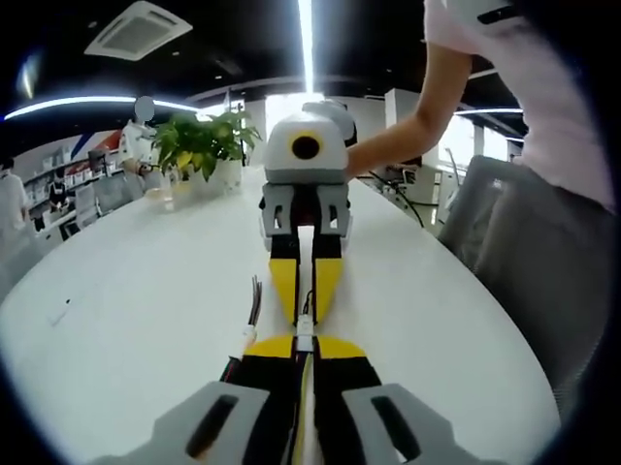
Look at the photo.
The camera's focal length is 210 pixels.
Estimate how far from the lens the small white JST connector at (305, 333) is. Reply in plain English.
It's roughly 12 cm from the lens.

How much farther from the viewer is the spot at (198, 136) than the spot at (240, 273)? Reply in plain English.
I'd say 26 cm.

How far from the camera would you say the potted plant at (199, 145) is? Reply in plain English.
Estimated at 50 cm.

